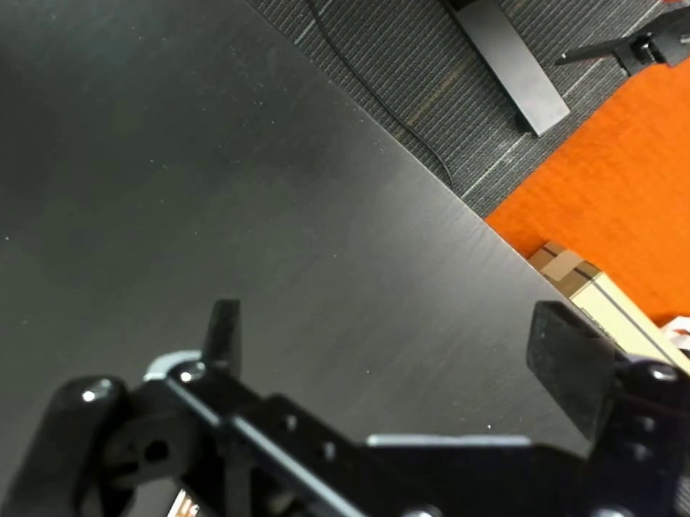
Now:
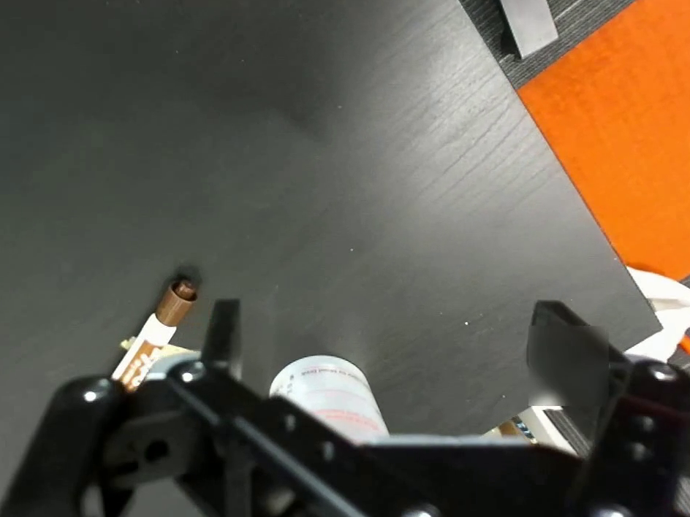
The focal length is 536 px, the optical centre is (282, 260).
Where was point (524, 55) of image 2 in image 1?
[540, 133]
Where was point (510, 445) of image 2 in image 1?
on the gripper
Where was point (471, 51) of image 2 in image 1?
[438, 198]
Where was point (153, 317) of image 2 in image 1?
hidden
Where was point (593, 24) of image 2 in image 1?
[605, 92]
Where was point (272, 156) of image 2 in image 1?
[285, 302]
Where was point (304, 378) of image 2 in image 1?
hidden
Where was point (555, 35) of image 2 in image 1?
[566, 110]
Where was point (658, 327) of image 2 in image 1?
hidden
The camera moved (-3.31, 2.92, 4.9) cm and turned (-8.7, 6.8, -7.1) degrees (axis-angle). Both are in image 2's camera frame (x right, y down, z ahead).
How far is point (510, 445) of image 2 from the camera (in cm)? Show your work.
Match in image 1: it moves with the camera, so can't triangulate
Depth by eye ~ 9.6 cm
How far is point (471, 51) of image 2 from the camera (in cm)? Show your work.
Match in image 1: (438, 198)
Lens distortion: small
With the camera's turn undone = (438, 198) rotated by (8.7, -6.8, 7.1) degrees = (386, 133)
Disparity in x = 386 - 471 = -85 px
Pixels from centre = 386 - 282 = 104 px
Depth = (focal length * move right - pixels from centre * move ahead) / disparity = (536 * (-3.31) - 104 * 4.9) / (-85) = (-1774.16 - 509.6) / (-85) = -2283.76 / (-85) = 26.9 cm
